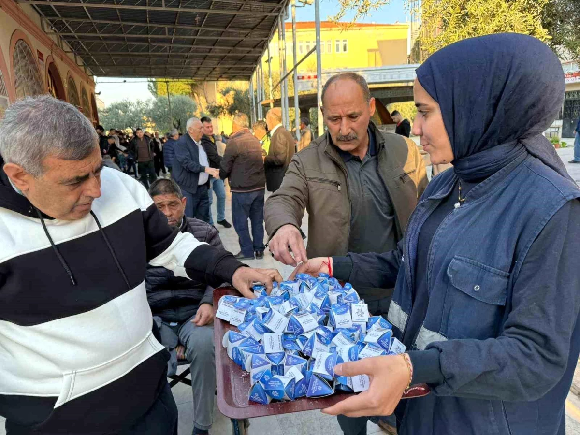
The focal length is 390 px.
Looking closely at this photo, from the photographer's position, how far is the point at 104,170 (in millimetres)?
1535

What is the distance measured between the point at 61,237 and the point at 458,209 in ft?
4.04

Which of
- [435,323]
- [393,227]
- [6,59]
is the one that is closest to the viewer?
[435,323]

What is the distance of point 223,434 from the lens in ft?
7.89

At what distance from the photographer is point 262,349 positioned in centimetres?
116

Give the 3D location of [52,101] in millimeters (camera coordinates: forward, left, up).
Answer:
(1166, 717, 350)

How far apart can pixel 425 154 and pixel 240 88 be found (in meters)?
29.5

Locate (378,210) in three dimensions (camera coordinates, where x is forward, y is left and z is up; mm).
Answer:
(2018, -461, 39)

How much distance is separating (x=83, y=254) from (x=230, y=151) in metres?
4.15

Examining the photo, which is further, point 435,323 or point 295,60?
point 295,60

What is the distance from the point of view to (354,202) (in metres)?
2.00

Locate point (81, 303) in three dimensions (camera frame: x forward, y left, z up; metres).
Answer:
(1.26, 0.68, -0.28)

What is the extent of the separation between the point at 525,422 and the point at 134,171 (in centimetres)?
1632

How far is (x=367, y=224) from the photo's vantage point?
80.1 inches

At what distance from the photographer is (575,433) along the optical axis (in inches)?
84.7

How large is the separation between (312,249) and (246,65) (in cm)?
1866

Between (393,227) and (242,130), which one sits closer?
(393,227)

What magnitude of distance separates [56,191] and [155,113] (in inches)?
1451

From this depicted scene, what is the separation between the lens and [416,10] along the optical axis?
6.43 meters

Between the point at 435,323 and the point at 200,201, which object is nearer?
the point at 435,323

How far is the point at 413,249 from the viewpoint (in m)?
1.26

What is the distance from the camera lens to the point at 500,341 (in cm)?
89

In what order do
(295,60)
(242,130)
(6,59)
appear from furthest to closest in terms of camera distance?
(295,60), (6,59), (242,130)
